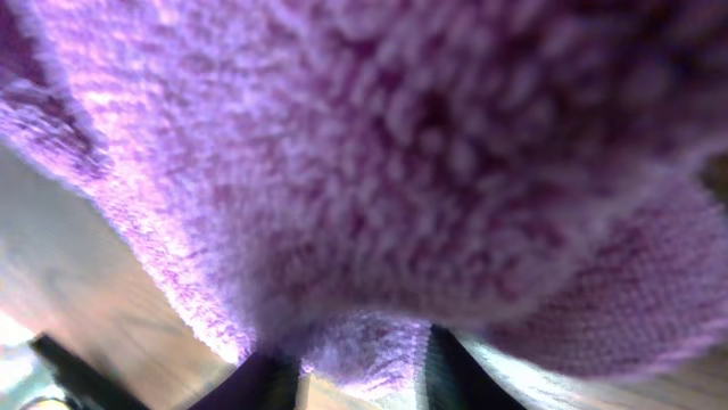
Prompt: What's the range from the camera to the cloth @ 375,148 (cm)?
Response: Approx. 6.9 cm.

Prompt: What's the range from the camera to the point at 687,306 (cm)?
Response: Approx. 6.3 cm.

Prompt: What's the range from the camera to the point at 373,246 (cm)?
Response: Approx. 7.8 cm.

